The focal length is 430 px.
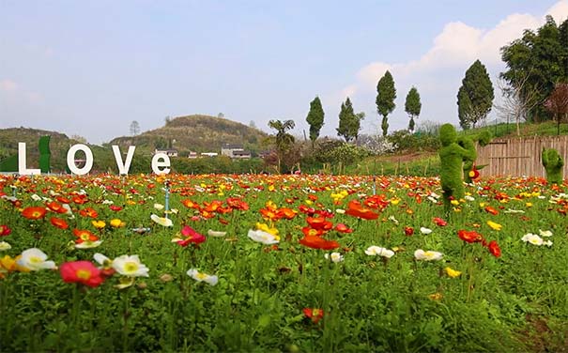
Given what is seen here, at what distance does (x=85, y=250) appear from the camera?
9.03 feet

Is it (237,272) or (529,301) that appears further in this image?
(529,301)

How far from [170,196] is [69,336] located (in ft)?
14.2

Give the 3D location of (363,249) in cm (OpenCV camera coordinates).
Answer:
(60, 55, 323)

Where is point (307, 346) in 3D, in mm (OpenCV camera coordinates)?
(96, 694, 1748)

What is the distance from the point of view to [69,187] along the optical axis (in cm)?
591

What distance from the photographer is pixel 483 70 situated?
129 ft

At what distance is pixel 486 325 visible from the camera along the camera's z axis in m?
2.15

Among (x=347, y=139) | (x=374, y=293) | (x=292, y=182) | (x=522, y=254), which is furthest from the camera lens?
(x=347, y=139)

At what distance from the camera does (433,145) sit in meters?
29.1

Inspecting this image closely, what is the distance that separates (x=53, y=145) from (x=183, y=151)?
3962 centimetres

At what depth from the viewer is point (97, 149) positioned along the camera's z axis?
2202 centimetres

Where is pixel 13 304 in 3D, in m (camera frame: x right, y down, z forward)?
(-1.05, 0.50, 1.67)

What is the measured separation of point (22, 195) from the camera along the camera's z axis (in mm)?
4602

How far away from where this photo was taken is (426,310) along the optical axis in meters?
2.18

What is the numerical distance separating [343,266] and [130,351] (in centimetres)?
150

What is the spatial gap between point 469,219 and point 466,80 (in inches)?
1574

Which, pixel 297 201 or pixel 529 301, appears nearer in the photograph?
pixel 529 301

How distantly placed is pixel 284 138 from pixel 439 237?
25520mm

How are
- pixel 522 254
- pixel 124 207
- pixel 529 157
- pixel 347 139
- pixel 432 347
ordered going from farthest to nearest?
pixel 347 139 → pixel 529 157 → pixel 124 207 → pixel 522 254 → pixel 432 347

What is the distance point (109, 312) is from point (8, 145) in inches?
901

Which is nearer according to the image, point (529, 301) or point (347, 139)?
point (529, 301)

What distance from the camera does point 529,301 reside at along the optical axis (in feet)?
8.63
